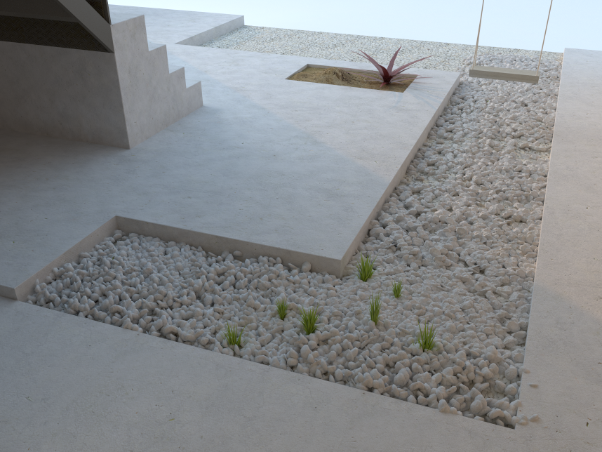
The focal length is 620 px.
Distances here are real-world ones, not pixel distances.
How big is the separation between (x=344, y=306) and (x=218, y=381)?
2.21ft

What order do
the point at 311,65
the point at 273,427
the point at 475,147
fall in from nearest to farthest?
the point at 273,427
the point at 475,147
the point at 311,65

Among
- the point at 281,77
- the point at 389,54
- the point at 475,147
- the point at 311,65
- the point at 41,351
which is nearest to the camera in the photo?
the point at 41,351

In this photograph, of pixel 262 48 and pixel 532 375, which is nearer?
pixel 532 375

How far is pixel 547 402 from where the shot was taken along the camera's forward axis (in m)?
2.06

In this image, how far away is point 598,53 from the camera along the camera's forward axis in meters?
6.40

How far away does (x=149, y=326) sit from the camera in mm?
2488

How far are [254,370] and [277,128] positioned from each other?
2.37 metres

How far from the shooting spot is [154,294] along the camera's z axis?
266cm

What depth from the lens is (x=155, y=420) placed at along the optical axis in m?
2.00

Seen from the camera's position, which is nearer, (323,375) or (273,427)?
(273,427)

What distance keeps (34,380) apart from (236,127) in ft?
8.19

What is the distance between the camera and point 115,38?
3.65 metres

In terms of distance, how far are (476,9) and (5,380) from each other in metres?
12.2

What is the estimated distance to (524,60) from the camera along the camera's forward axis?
6.25 m

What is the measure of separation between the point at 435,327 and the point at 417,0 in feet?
39.9

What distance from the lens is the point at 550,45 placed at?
32.2ft

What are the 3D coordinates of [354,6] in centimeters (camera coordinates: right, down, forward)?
(107, -432, 1266)

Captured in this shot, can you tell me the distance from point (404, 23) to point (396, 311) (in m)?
9.63

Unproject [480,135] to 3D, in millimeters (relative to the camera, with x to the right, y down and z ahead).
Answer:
(1272, -639, 4425)

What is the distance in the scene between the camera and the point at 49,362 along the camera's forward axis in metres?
2.25

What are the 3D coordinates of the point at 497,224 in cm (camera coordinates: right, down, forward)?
(103, 0, 325)

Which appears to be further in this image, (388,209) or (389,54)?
(389,54)
